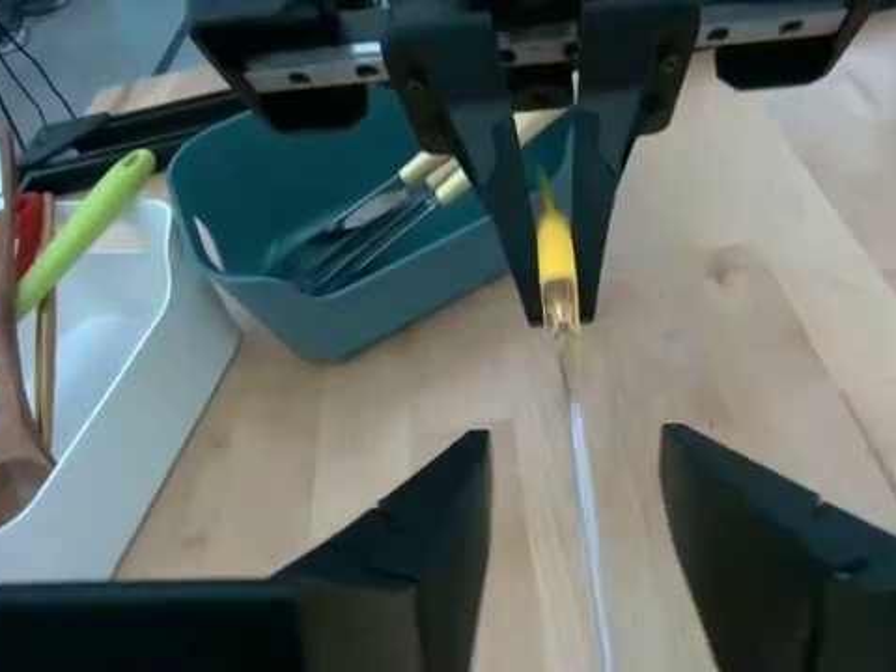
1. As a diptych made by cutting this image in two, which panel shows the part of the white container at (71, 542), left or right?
Left
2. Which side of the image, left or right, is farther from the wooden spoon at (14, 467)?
Right
